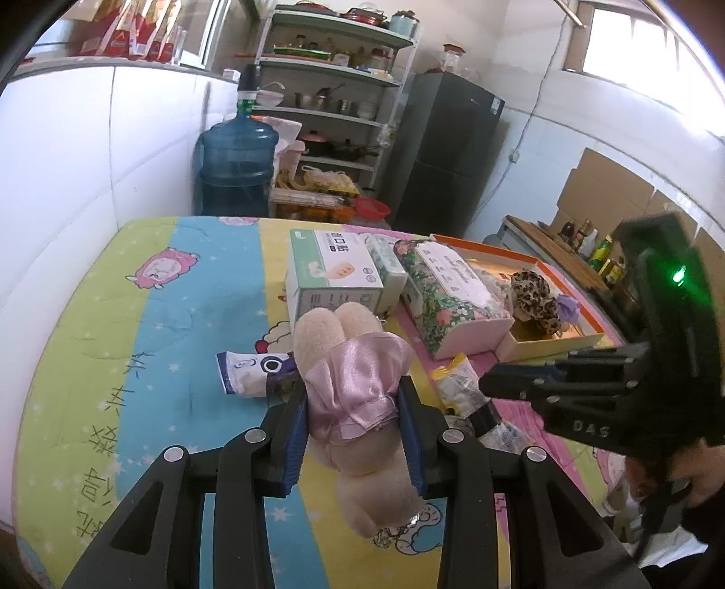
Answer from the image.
Query: Is there a metal shelf rack in view? Reply YES or NO.
Result: YES
Query: Let me know the depth of the dark fridge seen at (447,151). (Use NOT_FOUND if it's out of view.)
Result: The dark fridge seen at (447,151) lies at roughly 1.70 m from the camera.
